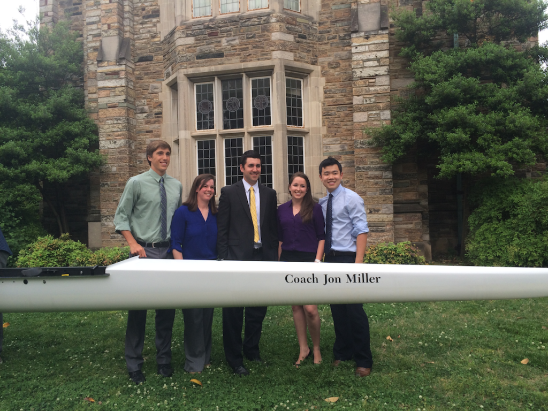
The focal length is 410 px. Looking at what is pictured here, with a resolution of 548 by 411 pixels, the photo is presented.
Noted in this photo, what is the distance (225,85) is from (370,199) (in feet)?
12.5

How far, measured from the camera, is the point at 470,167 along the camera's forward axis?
23.7ft

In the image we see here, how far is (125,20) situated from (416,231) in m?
7.75

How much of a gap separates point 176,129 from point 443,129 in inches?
216

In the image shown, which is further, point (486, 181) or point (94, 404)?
point (486, 181)

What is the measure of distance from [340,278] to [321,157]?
5.75 metres

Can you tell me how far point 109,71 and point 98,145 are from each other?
1706mm

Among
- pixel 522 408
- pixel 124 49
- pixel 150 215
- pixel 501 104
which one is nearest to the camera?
pixel 522 408

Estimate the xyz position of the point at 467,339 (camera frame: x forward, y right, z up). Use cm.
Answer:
(415, 194, -135)

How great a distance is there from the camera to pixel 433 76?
7738 millimetres

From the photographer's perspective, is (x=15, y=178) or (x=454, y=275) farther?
(x=15, y=178)

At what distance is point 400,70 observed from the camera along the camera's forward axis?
8.66 metres

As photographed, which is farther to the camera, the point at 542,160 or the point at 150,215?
the point at 542,160

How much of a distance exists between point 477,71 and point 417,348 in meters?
6.22

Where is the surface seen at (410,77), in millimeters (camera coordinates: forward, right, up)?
(8641, 2851, 2672)

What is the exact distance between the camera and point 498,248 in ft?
23.8

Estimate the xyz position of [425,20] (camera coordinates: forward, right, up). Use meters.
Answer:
(8.09, 2.97, 3.64)

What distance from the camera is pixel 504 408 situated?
2.79 m

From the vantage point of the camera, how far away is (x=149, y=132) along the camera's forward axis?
30.2 ft

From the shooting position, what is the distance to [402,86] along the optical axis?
8.65m

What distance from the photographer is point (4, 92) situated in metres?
8.83

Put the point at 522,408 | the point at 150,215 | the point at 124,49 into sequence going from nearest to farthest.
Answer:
1. the point at 522,408
2. the point at 150,215
3. the point at 124,49

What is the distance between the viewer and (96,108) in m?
9.50
